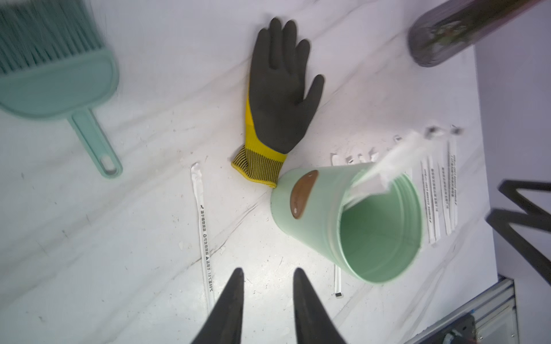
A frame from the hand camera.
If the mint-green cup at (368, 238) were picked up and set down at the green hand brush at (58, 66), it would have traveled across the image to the left.
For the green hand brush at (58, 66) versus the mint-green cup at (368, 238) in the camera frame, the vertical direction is up.
